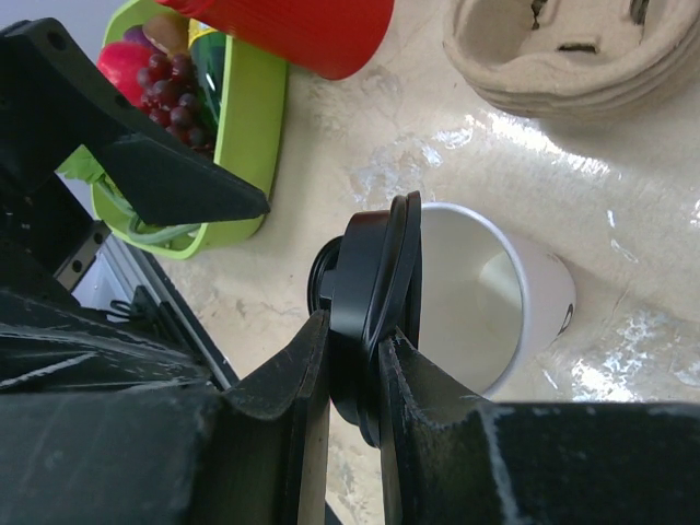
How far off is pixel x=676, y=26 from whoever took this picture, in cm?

14.9

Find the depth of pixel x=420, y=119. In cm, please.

32.0

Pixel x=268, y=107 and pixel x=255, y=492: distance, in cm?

40.7

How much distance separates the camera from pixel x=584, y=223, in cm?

24.3

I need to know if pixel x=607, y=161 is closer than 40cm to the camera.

yes

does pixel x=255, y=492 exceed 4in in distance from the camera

no

